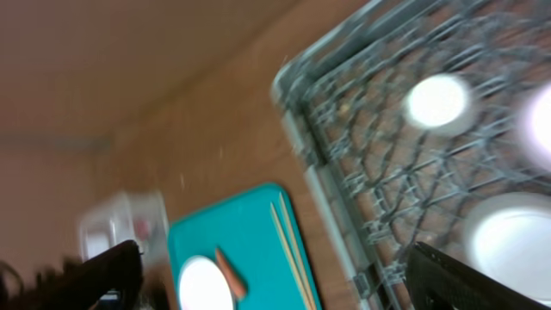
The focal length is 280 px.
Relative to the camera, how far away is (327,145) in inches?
19.18

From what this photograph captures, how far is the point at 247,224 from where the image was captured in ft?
1.99

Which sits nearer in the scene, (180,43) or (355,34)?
(355,34)

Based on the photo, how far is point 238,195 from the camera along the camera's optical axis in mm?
620

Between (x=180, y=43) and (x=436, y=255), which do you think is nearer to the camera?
(x=436, y=255)

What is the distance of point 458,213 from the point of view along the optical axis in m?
0.38

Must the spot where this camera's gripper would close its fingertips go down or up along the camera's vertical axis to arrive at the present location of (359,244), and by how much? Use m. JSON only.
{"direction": "down", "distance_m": 0.098}

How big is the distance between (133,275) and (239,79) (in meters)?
0.60

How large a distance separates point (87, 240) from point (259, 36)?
82.4 centimetres

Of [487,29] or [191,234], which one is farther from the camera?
[191,234]

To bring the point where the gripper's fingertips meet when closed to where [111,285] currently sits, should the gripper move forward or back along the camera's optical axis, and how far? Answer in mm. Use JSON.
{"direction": "back", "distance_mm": 17}

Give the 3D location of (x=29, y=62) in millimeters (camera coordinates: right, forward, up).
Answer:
(-484, 551, 182)

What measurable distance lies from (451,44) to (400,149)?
0.16m

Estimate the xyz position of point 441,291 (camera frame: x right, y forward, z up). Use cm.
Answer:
(4.7, 7.6, -3.8)

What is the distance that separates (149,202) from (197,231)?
0.20 m

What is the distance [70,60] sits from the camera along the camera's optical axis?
0.57 m

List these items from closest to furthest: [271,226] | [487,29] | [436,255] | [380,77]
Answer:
1. [436,255]
2. [487,29]
3. [380,77]
4. [271,226]

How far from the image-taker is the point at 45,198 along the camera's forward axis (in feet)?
2.95

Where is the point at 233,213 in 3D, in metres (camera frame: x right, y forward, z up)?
(-0.088, 0.631, -0.136)

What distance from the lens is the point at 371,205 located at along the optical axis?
17.53 inches

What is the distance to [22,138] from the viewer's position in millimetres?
851

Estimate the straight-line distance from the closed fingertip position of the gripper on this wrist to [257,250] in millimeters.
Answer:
520

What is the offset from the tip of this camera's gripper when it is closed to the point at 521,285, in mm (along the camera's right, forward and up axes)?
(240, 173, -92)

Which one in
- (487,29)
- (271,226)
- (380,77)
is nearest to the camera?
(487,29)

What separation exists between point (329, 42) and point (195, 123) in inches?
17.28

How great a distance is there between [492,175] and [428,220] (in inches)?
3.93

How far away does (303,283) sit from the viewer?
51.9 cm
